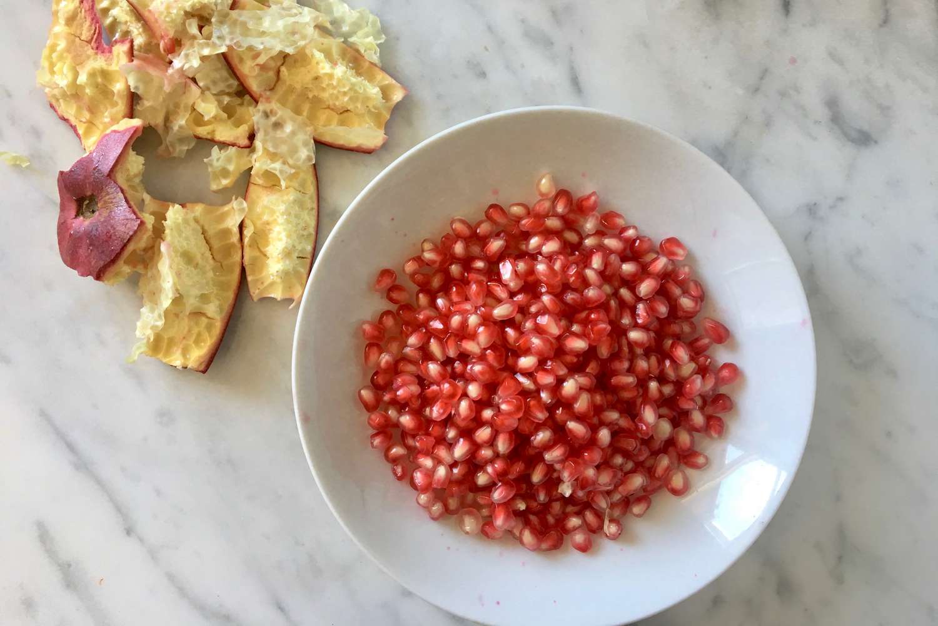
How long is the pomegranate rind piece at x=191, y=283 please?
0.068 m.
How far away from the viewer does the pomegranate rind piece at x=191, y=283 sit?
0.376 m.
Determine whether the pomegranate rind piece at x=191, y=283 is wider than 0.02 m.
Yep.
